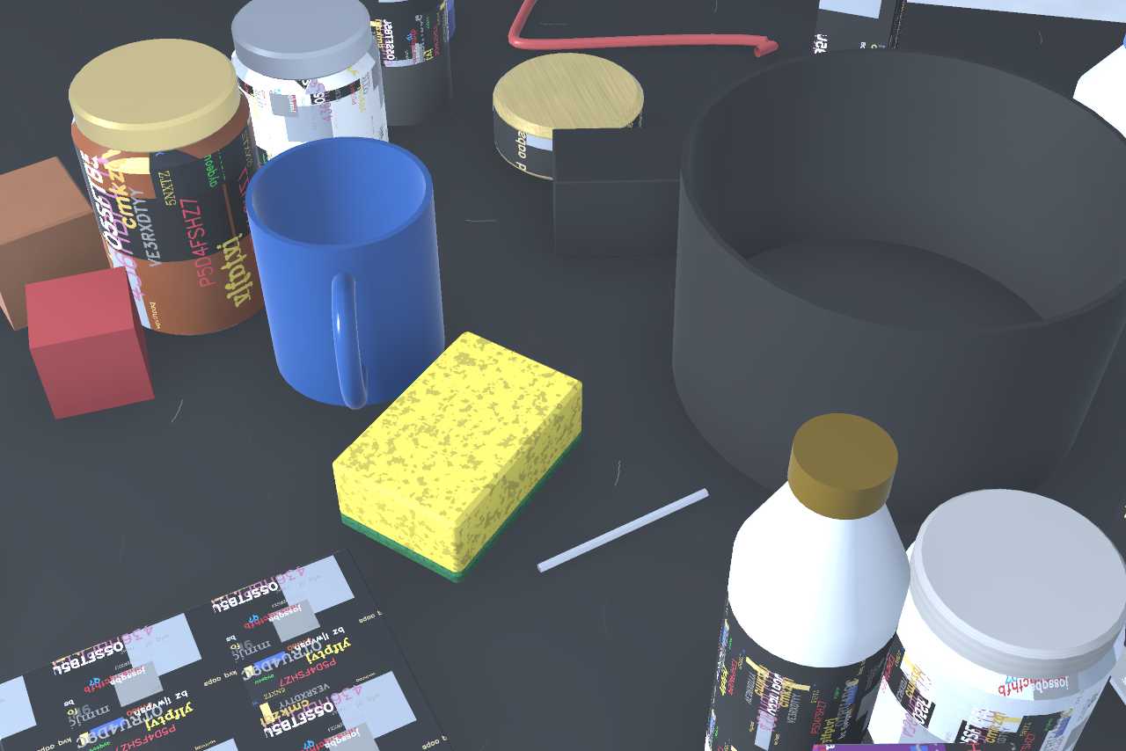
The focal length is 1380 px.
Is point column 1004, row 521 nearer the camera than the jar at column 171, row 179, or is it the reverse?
point column 1004, row 521
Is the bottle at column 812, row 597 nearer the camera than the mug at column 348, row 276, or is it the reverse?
the bottle
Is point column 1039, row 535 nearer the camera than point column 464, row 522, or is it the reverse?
point column 1039, row 535
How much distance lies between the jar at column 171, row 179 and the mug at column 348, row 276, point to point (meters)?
about 0.095 m
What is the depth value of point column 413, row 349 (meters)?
about 0.639 m
